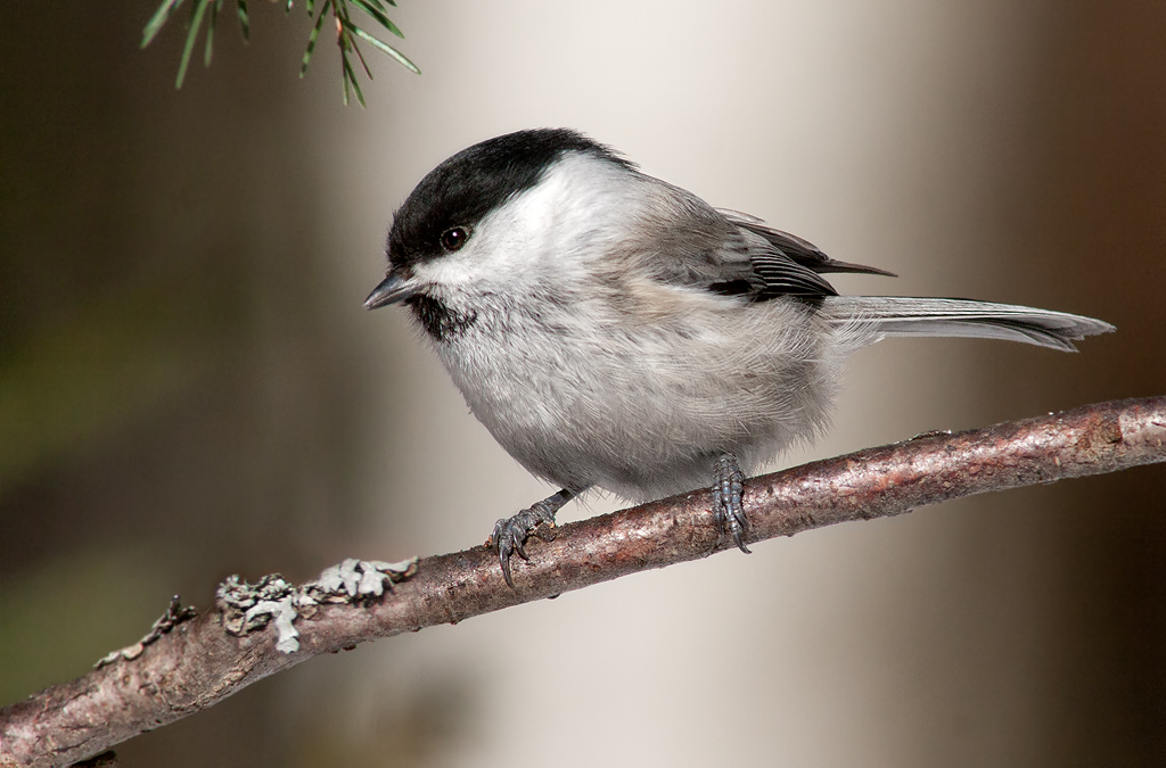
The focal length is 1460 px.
Q: Looking at this picture, how long is the bird near (639,321) in metres? Answer in a sentence.
A: It comes to about 0.114 m.
